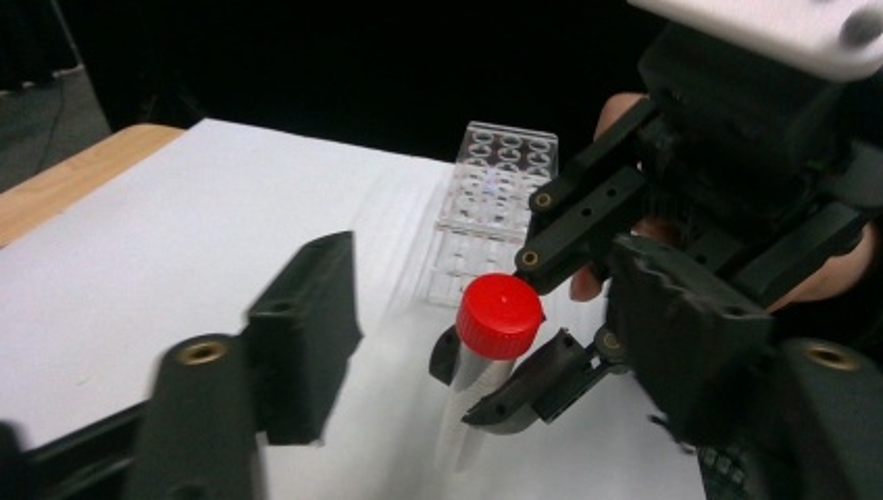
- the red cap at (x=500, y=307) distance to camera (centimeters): 11.7
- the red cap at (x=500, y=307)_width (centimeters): 2.0
